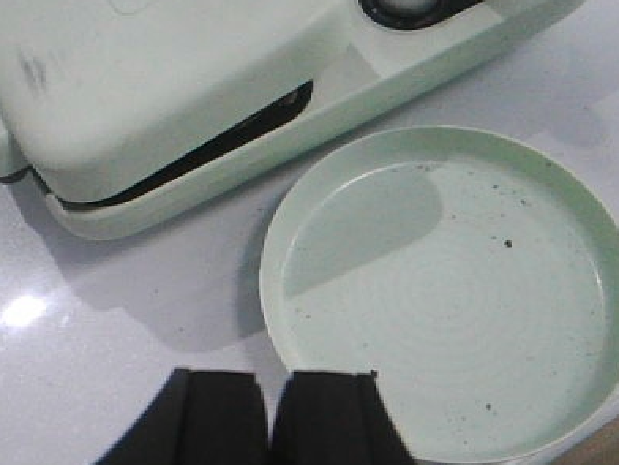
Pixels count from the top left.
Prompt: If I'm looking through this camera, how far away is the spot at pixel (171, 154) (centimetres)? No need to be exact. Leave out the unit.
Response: 35

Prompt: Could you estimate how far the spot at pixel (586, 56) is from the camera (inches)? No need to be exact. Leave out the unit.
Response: 19

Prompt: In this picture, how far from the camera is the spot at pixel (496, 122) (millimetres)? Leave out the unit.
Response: 458

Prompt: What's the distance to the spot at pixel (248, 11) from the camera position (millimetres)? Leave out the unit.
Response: 345

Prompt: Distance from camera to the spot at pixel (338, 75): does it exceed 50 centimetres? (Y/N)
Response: N

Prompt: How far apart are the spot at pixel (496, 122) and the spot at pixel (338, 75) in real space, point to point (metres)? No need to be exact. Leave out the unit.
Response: 0.11

